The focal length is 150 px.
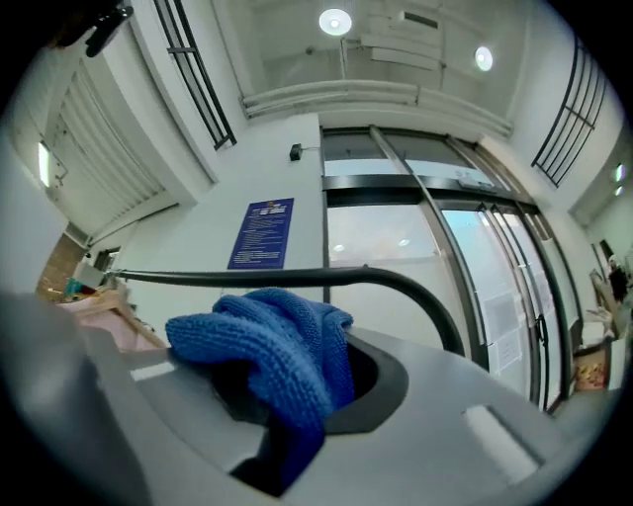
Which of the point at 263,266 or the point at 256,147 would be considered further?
the point at 256,147

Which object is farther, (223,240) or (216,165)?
(216,165)

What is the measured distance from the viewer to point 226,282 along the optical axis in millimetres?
192

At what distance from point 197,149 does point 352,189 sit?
137.7cm

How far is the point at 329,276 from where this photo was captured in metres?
0.177

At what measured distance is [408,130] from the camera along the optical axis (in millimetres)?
2082

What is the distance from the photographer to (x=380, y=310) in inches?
31.55

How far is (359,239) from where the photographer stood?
3.573 feet

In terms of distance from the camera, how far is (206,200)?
1.044m

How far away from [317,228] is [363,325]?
0.591m

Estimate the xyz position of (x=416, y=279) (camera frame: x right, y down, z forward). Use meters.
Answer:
(0.657, 0.185, 0.866)

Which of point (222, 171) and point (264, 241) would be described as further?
point (222, 171)

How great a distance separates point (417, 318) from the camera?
742mm

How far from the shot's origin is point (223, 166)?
1341 mm

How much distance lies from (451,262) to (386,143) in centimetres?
175.3

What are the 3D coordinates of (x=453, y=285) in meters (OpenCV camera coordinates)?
(0.932, 0.232, 0.797)

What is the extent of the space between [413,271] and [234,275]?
3.438 feet

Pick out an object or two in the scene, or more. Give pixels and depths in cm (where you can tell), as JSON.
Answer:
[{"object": "pole", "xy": [401, 282], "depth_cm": 15.6}, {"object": "blue cloth", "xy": [277, 351]}]
